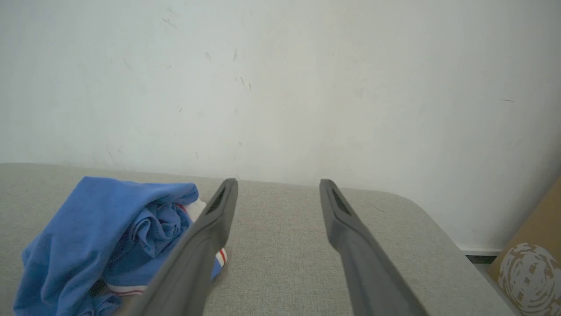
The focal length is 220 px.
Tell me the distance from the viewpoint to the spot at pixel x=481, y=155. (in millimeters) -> 584 mm.
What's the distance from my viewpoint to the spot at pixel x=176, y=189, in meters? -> 0.267 m.
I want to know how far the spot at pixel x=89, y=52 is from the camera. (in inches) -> 19.9 in.
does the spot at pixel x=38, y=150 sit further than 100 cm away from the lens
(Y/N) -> N.
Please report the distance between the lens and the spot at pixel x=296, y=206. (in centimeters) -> 41.6 cm.
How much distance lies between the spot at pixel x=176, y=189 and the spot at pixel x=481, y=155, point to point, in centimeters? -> 76.1 cm.
